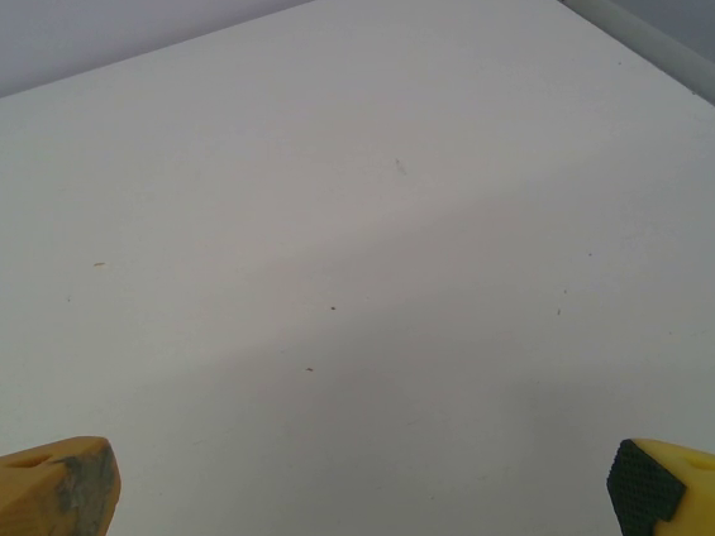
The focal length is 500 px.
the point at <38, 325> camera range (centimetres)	22.5
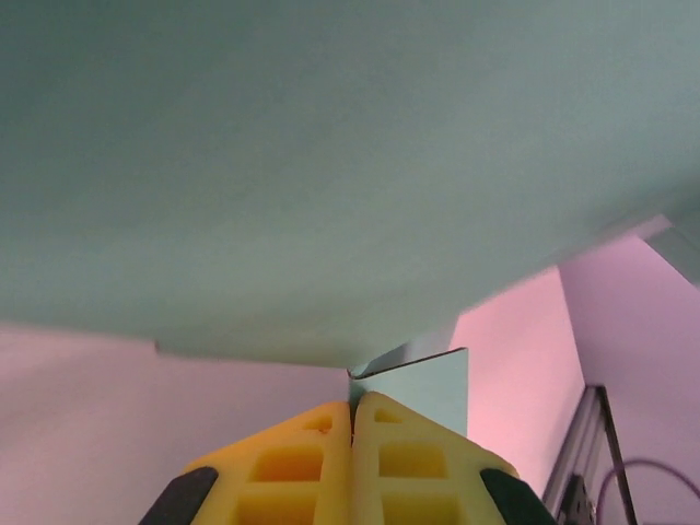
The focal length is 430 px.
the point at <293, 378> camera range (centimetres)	19.0
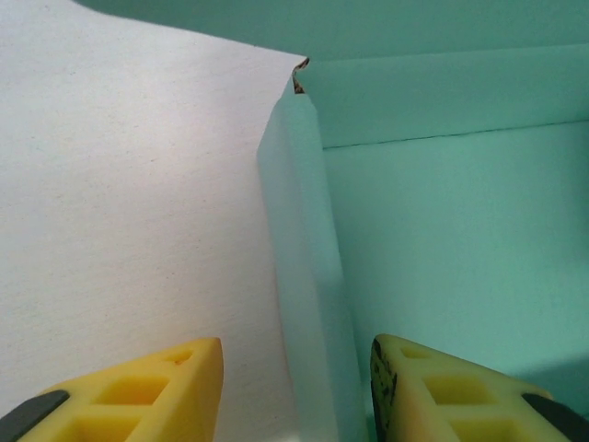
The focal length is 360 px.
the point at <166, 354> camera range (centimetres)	8.0
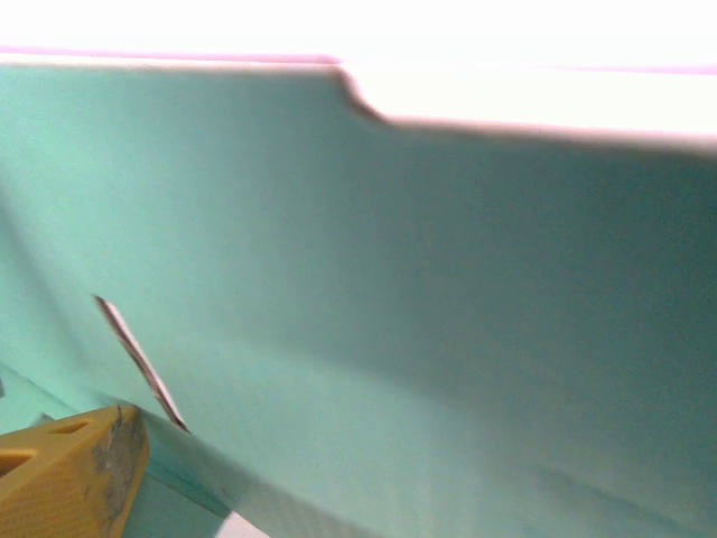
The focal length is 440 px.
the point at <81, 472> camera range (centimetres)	7.6
